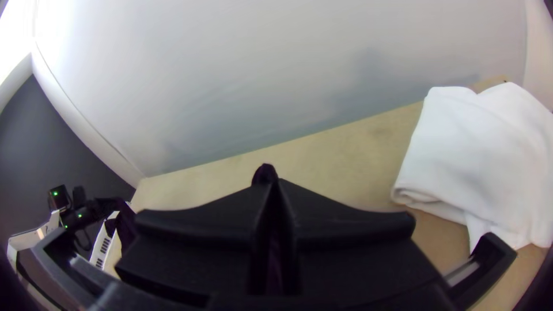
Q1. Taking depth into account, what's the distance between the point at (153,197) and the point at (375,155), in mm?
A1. about 638 millimetres

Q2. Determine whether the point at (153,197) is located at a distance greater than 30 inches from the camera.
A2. no

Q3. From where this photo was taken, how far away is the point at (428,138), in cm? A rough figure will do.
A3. about 18 centimetres

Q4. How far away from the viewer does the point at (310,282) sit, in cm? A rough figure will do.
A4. about 3 centimetres

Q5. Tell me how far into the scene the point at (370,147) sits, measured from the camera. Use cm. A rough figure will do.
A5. about 27 centimetres

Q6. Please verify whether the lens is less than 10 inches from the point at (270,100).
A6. no

